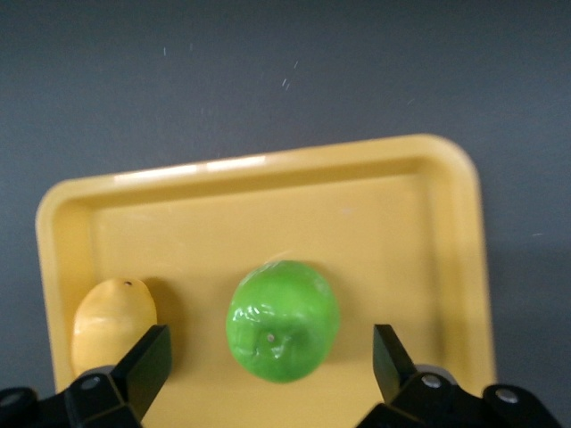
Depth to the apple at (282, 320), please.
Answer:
20cm from the camera.
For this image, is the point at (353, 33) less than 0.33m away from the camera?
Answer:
yep
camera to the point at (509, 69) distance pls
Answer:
Its depth is about 24cm.
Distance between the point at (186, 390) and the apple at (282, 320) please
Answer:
Around 14cm.
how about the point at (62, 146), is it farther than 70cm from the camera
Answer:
nope
